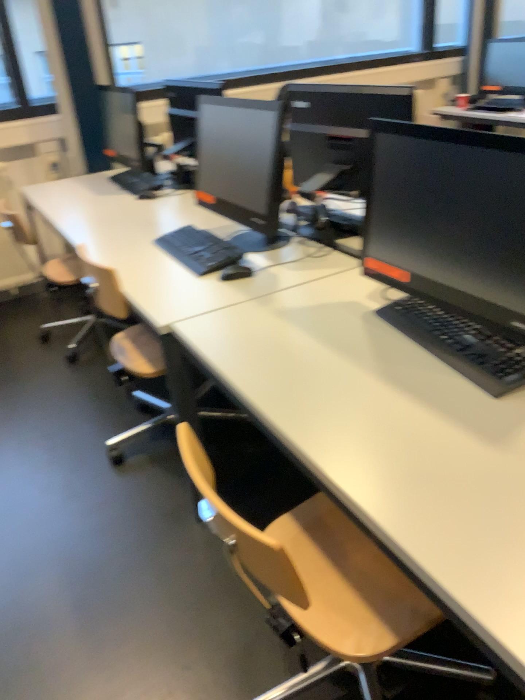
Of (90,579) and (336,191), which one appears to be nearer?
(90,579)

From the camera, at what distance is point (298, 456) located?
3.54ft

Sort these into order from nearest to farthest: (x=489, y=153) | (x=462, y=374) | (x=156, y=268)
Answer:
1. (x=489, y=153)
2. (x=462, y=374)
3. (x=156, y=268)

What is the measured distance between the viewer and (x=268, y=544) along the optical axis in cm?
86

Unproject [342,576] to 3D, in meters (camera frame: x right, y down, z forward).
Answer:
(0.16, 0.48, 1.19)

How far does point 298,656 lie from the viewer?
1475mm

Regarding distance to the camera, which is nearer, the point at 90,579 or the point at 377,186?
the point at 377,186

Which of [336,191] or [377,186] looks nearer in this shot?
[377,186]

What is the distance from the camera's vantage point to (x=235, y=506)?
183cm

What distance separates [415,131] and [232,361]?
0.67m

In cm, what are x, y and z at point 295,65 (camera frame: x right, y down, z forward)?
(25, -205, 434)

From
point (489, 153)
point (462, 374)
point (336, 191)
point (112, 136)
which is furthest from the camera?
point (112, 136)

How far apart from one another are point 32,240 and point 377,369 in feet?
9.89

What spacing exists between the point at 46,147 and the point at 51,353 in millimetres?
1354

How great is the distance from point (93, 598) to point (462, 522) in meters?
1.21

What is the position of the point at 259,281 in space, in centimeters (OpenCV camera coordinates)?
(0, -18, 178)

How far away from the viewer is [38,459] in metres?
2.28

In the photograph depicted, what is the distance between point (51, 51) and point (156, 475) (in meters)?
2.43

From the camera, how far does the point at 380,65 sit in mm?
4520

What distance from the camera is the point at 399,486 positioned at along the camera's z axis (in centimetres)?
96

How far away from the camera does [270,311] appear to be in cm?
159

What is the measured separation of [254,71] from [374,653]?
403cm

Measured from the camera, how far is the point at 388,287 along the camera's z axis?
165 cm
